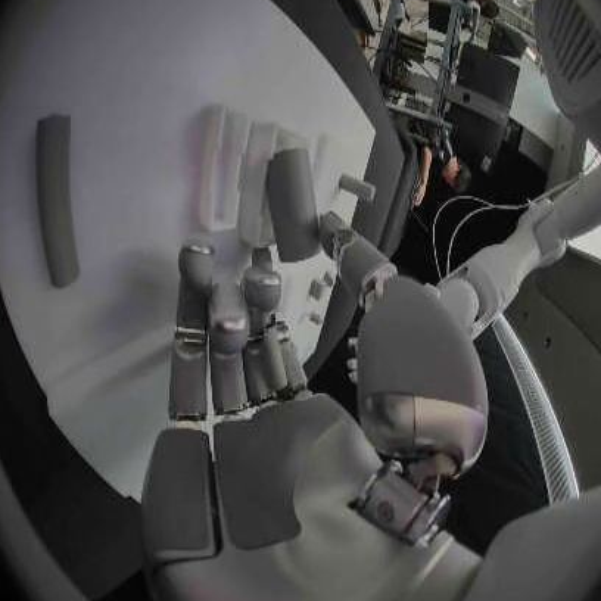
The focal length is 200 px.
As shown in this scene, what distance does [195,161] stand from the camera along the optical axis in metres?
0.085

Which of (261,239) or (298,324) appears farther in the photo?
(298,324)

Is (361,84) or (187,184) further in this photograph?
(361,84)

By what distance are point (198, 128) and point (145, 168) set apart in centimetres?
3.1

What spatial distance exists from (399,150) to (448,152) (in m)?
0.672

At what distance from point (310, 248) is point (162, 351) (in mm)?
116

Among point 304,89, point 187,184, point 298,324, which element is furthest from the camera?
point 298,324

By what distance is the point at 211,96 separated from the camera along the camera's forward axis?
0.073m

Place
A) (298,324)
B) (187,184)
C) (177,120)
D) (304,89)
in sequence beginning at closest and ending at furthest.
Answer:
(177,120)
(187,184)
(304,89)
(298,324)

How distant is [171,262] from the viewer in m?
0.100

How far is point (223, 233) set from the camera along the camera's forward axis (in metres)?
0.122

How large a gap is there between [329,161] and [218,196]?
12.9 cm

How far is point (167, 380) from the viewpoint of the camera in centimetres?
12.8

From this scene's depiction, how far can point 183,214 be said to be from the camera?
0.308 ft

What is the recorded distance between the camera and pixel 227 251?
0.131 metres

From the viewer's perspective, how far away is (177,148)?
2.93 inches

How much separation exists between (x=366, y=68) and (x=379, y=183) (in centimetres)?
24.8

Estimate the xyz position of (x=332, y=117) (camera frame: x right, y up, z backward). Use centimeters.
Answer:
(2.9, 14.1, -15.6)

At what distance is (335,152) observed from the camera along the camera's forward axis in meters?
0.186

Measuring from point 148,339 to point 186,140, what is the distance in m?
0.095

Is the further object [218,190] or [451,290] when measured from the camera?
[451,290]

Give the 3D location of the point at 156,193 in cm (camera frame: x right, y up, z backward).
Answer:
(-7.1, 4.0, -7.7)

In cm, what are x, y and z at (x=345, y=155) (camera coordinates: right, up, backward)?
(5.3, 13.9, -20.6)
